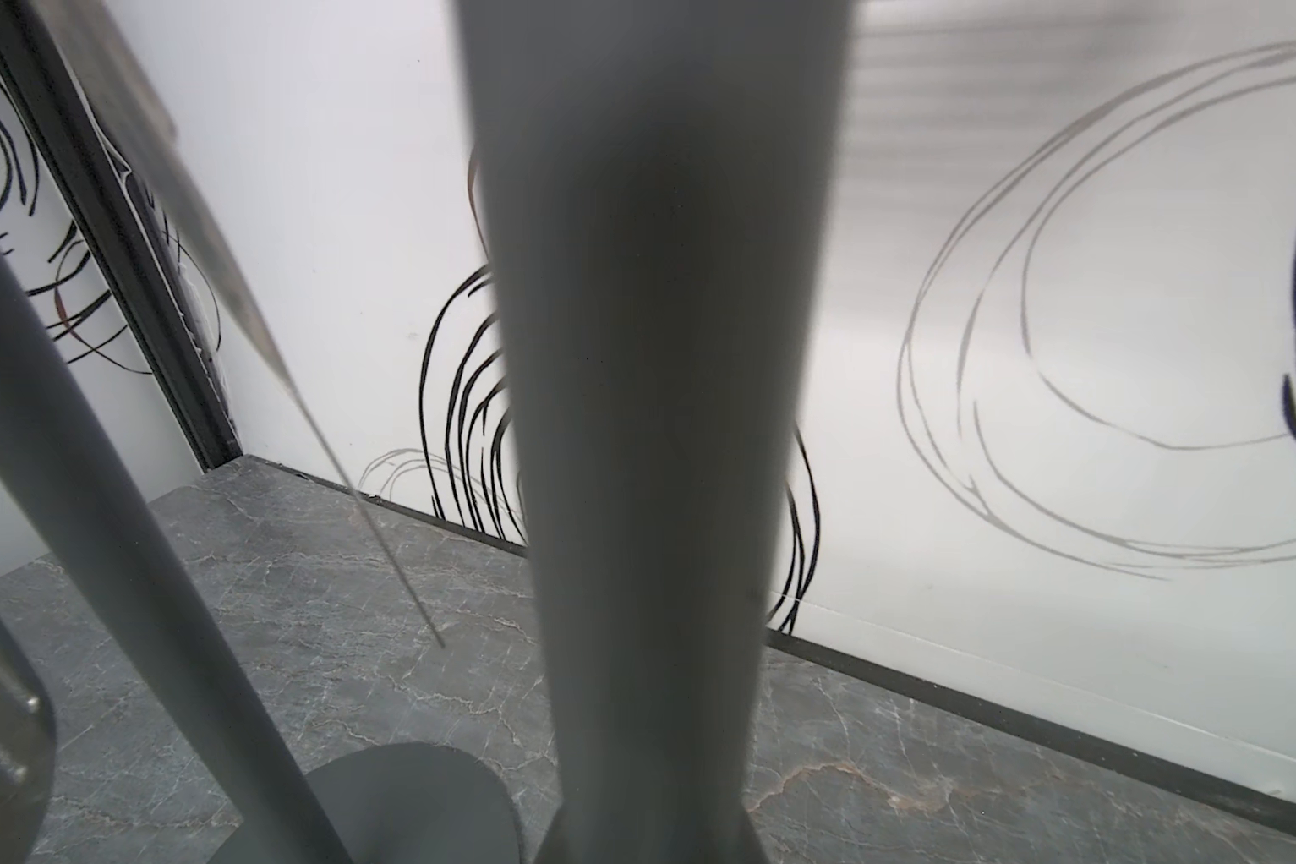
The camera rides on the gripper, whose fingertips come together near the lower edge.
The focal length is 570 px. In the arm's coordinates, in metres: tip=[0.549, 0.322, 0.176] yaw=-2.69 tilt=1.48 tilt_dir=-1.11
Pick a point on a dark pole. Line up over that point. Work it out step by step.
Dark pole: at (46, 417)
Spot straight below the gripper: below the image
Error right in the image ~ -0.120 m
Error up in the image ~ 0.049 m
Image right, in the arm's axes = (cos(yaw), sin(yaw)) = (cos(-2.69), sin(-2.69)) = (-0.900, -0.436)
Image up, in the arm's axes = (-sin(yaw), cos(yaw)) = (0.436, -0.900)
Move = error right * image right + error up * image up = -0.120 * (-0.900, -0.436) + 0.049 * (0.436, -0.900) = (0.129, 0.008) m
Goal = tip + move = (0.549, 0.322) + (0.129, 0.008) = (0.678, 0.330) m
Distance to move = sqrt(0.129**2 + 0.008**2) = 0.129 m
Lined up already (within 0.02 m)? 0.129 >= 0.02, so no
